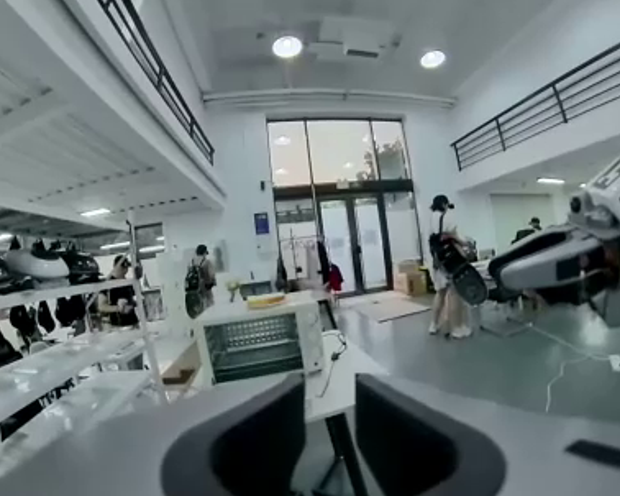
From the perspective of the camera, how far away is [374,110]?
214.87 inches

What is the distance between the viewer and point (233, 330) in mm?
1013

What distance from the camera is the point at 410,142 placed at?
5649 mm

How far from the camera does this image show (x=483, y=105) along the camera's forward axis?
14.840 feet

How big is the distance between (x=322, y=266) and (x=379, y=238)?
1.65 m

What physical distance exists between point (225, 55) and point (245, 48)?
0.46 metres

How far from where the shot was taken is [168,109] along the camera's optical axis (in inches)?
85.99

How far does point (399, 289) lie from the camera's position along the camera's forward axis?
5.31 m

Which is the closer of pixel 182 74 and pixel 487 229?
pixel 182 74

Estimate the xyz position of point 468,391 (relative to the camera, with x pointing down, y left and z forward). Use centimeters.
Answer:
(106.1, -114.8, 144.2)

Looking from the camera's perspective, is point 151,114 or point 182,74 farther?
point 182,74

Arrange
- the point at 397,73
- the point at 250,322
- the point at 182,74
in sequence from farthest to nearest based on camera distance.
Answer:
1. the point at 397,73
2. the point at 182,74
3. the point at 250,322

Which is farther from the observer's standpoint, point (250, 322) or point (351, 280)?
point (351, 280)

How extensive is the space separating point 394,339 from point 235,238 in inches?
142.44

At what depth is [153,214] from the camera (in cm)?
475.4

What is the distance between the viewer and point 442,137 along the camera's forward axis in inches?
225.80

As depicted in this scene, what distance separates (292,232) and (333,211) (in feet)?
3.49

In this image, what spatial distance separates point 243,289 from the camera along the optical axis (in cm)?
488.3

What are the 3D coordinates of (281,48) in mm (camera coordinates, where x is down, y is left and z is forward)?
(-3526, 565, 3714)

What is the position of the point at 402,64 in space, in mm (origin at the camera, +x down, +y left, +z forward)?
(-4253, -2051, 4718)

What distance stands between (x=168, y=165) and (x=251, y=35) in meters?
3.47

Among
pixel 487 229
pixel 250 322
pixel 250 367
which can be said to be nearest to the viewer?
pixel 250 367

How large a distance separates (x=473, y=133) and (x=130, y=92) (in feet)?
21.35
